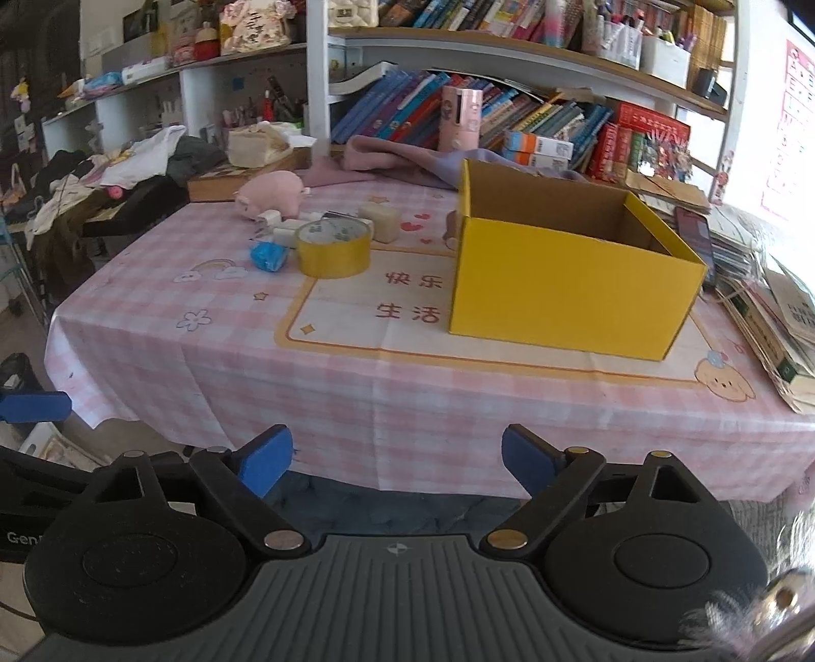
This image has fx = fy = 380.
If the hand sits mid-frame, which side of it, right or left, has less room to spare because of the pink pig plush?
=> left
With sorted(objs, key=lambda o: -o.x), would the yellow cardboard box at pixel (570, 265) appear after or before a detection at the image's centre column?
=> before
